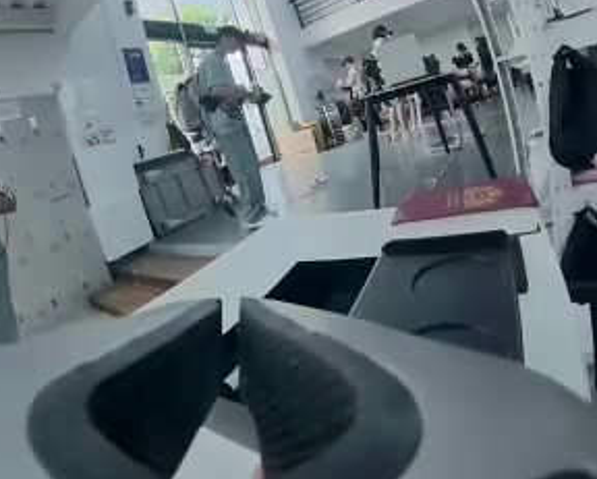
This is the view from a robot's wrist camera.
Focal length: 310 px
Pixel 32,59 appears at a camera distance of 1.9 metres.
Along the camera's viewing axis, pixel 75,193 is 2.1 metres out.
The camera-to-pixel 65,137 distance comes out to 2.0 metres.
